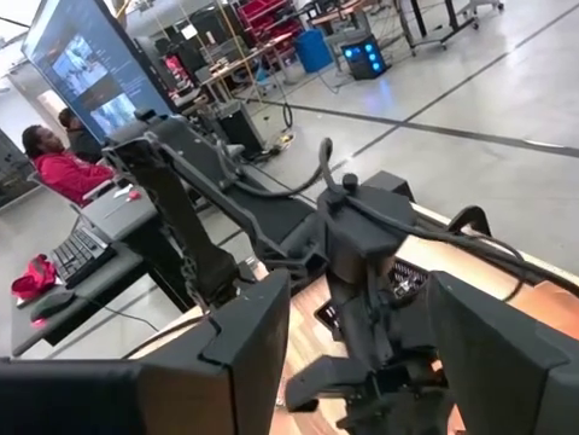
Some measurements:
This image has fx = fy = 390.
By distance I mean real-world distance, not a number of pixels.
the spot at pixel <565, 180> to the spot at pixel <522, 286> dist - 175 cm.
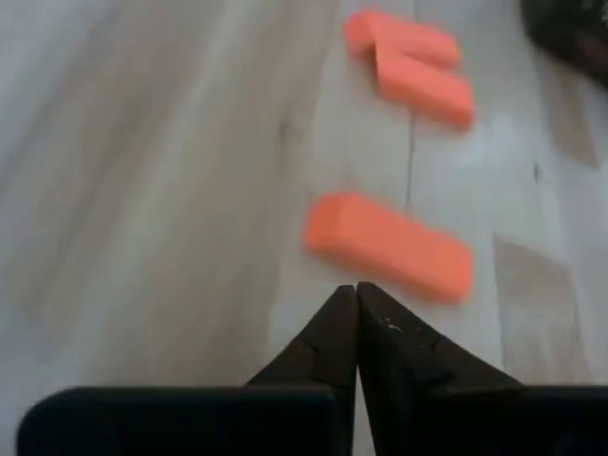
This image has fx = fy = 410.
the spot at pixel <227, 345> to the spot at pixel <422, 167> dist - 11 cm.
